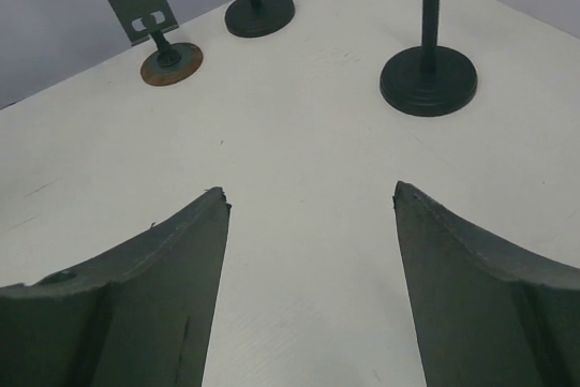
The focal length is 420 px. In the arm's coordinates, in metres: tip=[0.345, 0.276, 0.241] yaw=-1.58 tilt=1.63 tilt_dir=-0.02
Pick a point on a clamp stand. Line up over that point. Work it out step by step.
Clamp stand: at (429, 80)
Where the gripper would land: (361, 370)
Gap right in the image: about 0.101 m
Gap up in the image: about 0.293 m
Image right, in the arm's axes = (cos(yaw), sin(yaw)) = (cos(-1.58), sin(-1.58)) = (-0.009, -1.000)
Image up, in the arm's axes = (-sin(yaw), cos(yaw)) = (1.000, -0.009)
Move = gap right * image right + gap up * image up = 0.101 * (-0.009, -1.000) + 0.293 * (1.000, -0.009) = (0.292, -0.104) m
New position = tip + move = (0.345, 0.276) + (0.292, -0.104) = (0.637, 0.172) m
Length of the move = sqrt(0.292^2 + (-0.104)^2) = 0.310 m
Already lined up (within 0.02 m)? 0.310 >= 0.02, so no
